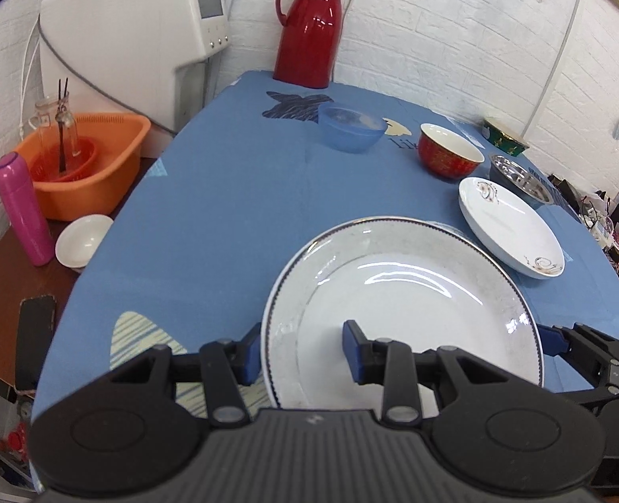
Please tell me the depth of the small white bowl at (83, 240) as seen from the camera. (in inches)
15 in
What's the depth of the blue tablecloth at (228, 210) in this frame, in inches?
10 in
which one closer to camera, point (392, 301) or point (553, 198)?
point (392, 301)
